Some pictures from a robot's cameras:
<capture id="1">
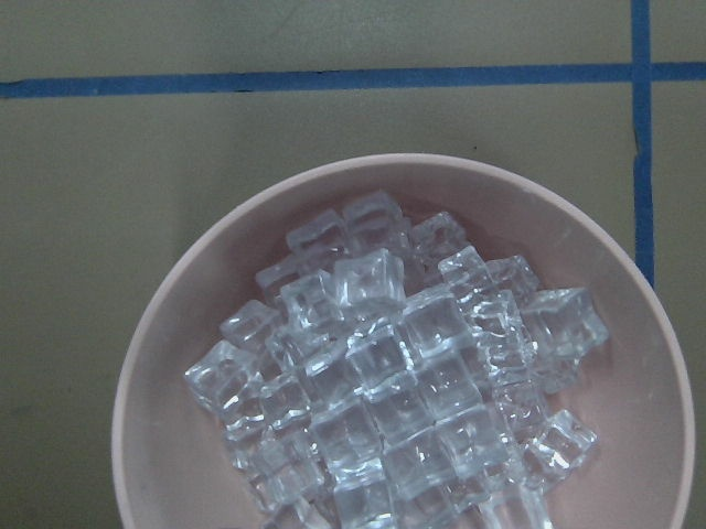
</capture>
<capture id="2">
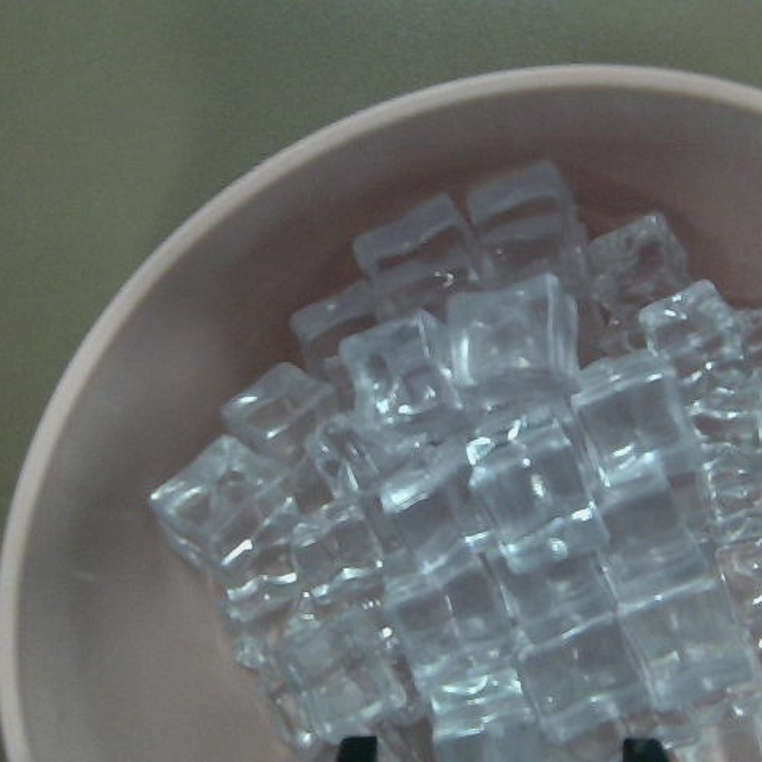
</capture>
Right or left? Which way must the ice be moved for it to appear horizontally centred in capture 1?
left
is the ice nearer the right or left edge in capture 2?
right
